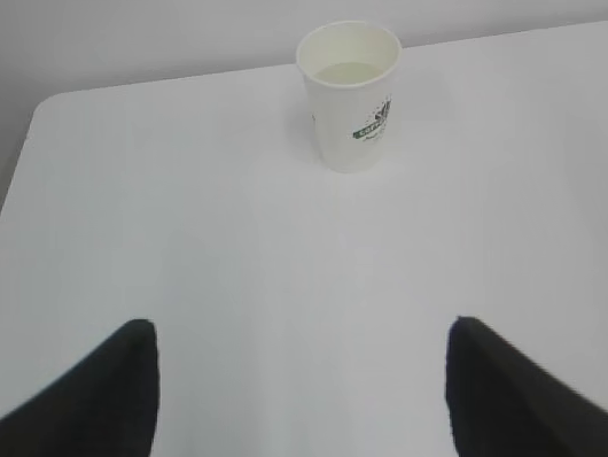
Question: dist the paper cup seen at (350, 97) to the point at (312, 253)? (Unit: centimetres) Round it. Format: JSON
Answer: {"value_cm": 13}

Question: dist the point at (286, 307) to the point at (283, 425)? (Unit: centimetres) Round it. Format: JSON
Answer: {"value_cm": 9}

Question: dist the point at (141, 349) to the point at (141, 83)? (Unit: centimetres) Round it. Format: JSON
Answer: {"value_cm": 62}

Question: dist the point at (382, 64) to the point at (178, 359)? (Unit: centimetres) Round it. Format: JSON
Answer: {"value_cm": 30}

Question: Which is farther out, the point at (141, 349) or the paper cup seen at (350, 97)? Format: JSON
Answer: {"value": "paper cup seen at (350, 97)"}

